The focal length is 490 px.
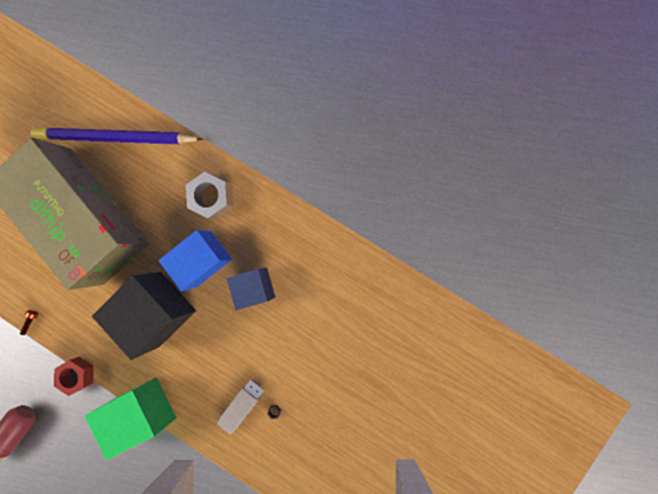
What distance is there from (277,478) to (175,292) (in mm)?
173

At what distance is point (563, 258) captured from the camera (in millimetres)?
370

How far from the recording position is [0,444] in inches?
16.28

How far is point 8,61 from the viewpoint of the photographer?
0.43 metres

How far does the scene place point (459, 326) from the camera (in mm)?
382

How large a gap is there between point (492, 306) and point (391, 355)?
88 mm

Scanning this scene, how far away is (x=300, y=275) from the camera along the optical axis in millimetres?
399

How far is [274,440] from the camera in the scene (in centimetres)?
40.4

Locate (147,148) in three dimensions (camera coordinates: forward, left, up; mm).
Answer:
(416, 151, 82)

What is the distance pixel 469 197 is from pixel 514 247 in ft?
0.17

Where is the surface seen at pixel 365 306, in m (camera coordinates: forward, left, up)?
(0.392, -0.030, -0.048)

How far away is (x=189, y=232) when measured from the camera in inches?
16.20

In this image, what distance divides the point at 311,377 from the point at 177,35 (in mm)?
304

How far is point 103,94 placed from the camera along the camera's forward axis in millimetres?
421
